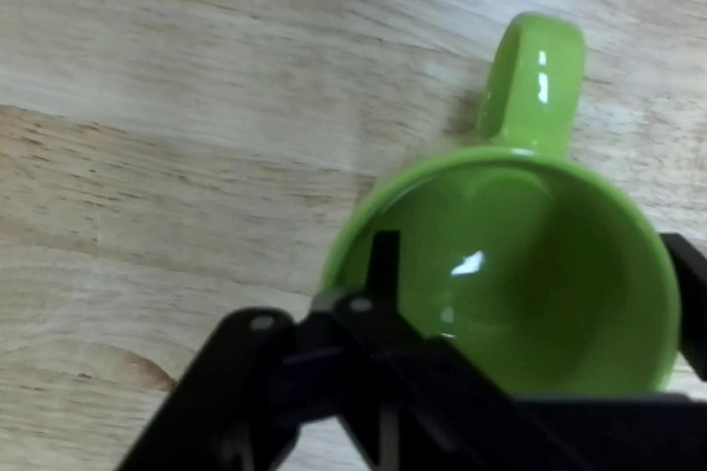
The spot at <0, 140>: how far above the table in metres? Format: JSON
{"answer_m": 0.000}
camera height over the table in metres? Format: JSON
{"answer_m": 0.230}
